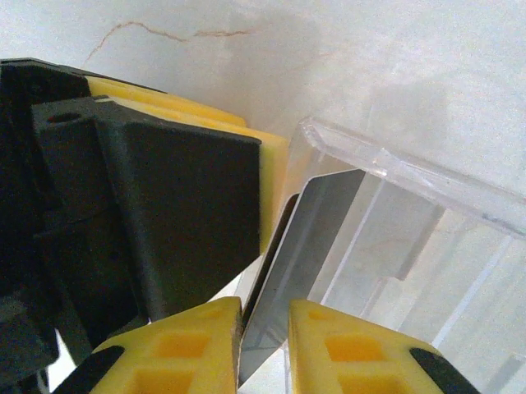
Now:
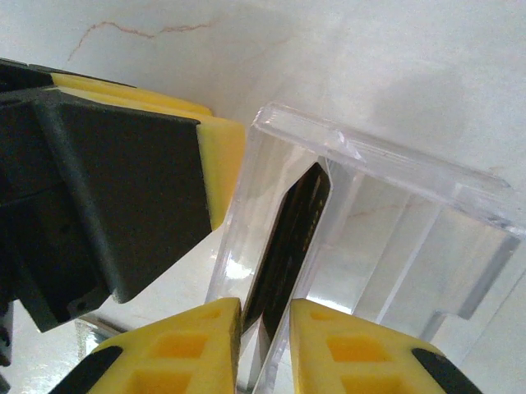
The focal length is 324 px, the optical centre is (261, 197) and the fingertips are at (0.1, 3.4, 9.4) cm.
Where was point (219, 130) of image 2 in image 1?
[277, 150]
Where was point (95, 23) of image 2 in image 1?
[121, 22]
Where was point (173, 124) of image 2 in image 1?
[238, 144]
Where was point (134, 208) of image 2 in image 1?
[184, 233]
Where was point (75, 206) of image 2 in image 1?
[126, 231]
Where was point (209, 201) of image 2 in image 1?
[262, 225]
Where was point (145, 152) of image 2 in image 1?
[201, 174]
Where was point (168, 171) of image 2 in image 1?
[222, 194]
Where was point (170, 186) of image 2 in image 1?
[223, 209]
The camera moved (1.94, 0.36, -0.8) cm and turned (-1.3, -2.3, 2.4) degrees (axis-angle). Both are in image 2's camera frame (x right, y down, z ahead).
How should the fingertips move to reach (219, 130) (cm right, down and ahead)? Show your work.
Match in image 1: (277, 150)
Lens distortion: small
Corrected for the turn = (277, 150) rotated by (1.3, 2.3, -2.4) degrees = (288, 141)
Shift in x = 288 - 219 = 69 px
Pixels from centre = 288 - 261 = 27 px
Depth = (focal length * move right - pixels from centre * move ahead) / shift = (324 * 1.94 - 27 * (-0.8)) / 69 = (628.56 - (-21.6)) / 69 = 650.16 / 69 = 9.4 cm
Right of the camera = (x - centre x) * depth / focal length = (219 - 261) * 9.4 / 324 = -1.2 cm
Down from the camera = (y - centre y) * depth / focal length = (130 - 197) * 9.4 / 324 = -1.9 cm
Offset = (right, down, depth) - fingertips = (-1.2, -1.9, 9.4) - (0.1, 3.4, 9.4) = (-1.3, -5.3, 0.0) cm
Would the fingertips close on that exact spot? no
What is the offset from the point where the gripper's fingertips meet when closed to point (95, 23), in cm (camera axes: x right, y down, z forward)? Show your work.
Match in image 1: (121, 22)
Lens distortion: small
Corrected for the turn = (121, 22) rotated by (1.3, 2.3, -2.4) degrees = (127, 21)
Shift in x = 127 - 95 = 32 px
Pixels from centre = 127 - 261 = -134 px
Depth = (focal length * move right - pixels from centre * move ahead) / shift = (324 * 1.94 - (-134) * (-0.8)) / 32 = (628.56 - 107.2) / 32 = 521.36 / 32 = 16.3 cm
Right of the camera: about -8.5 cm
Down from the camera: about -8.9 cm
Offset = (right, down, depth) - fingertips = (-8.5, -8.9, 16.3) - (0.1, 3.4, 9.4) = (-8.6, -12.3, 6.9) cm
Would the fingertips close on that exact spot? no
